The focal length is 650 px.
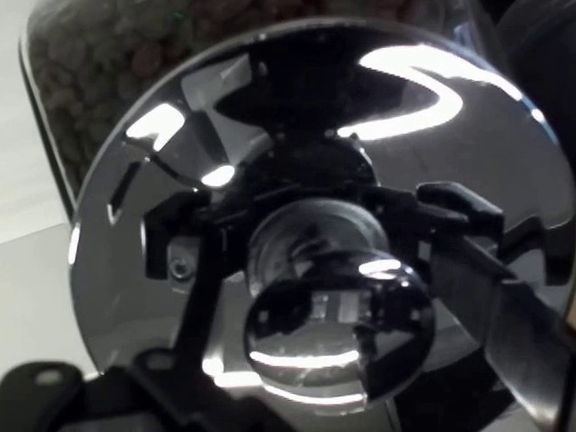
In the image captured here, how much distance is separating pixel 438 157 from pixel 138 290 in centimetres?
8.4

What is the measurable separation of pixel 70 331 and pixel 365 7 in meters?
0.267

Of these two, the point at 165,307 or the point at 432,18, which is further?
the point at 432,18

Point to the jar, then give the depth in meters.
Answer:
(161, 47), 0.194 meters

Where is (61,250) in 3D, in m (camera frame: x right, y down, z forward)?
(-0.141, 0.021, 0.396)

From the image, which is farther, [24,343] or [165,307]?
[24,343]

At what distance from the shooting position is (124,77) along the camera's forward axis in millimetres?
192

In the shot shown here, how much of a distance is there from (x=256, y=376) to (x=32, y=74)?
0.116 metres

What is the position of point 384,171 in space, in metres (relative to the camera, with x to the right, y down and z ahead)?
(0.024, -0.011, 0.165)

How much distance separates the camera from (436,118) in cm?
16.2

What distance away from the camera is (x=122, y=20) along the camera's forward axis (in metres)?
0.197

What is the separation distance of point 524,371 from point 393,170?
5.6 centimetres

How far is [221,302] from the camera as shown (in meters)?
0.159

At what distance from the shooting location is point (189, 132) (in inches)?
6.32

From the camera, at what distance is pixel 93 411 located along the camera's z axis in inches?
4.27

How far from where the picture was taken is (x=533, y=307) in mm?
154

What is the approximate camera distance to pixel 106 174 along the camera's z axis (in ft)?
0.541
